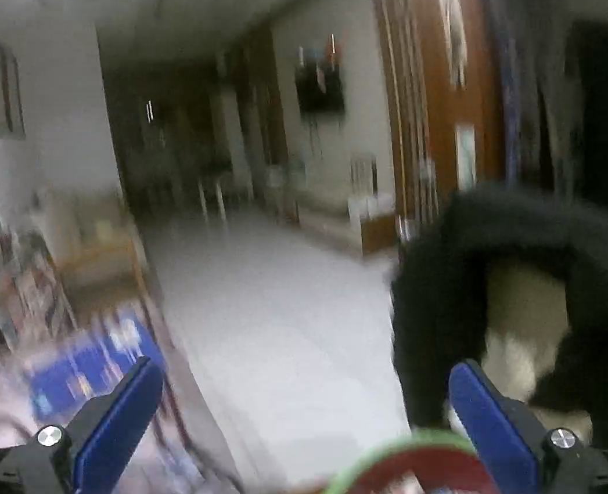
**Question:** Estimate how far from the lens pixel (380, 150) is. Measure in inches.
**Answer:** 106.2 in

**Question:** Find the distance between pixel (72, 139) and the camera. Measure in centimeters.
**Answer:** 291.1 cm

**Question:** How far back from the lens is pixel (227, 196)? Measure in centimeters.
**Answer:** 476.8 cm

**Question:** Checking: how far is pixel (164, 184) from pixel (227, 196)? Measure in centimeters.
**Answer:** 127.4 cm

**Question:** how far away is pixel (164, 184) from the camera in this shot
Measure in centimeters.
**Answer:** 524.2 cm

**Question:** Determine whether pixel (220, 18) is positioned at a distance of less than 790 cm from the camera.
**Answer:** yes

